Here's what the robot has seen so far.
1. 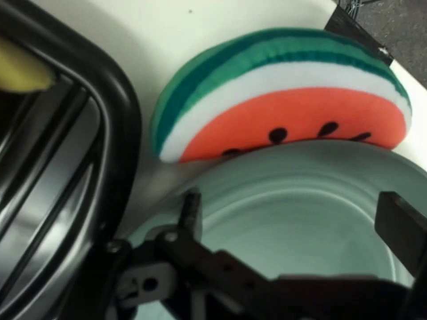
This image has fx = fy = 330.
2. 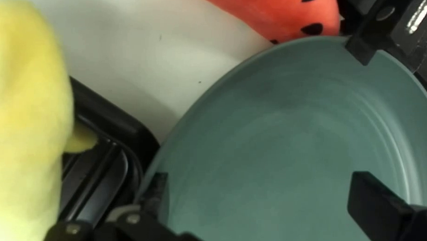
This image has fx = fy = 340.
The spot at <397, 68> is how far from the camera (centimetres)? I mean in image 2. 21.0 centimetres
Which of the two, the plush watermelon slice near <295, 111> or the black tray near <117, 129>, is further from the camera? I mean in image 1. The plush watermelon slice
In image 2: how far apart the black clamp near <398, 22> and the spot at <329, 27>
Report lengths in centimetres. 3.6 centimetres
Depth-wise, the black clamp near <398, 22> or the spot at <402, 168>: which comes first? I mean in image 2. The black clamp near <398, 22>
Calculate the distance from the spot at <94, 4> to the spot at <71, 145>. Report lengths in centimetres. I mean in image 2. 7.5 centimetres
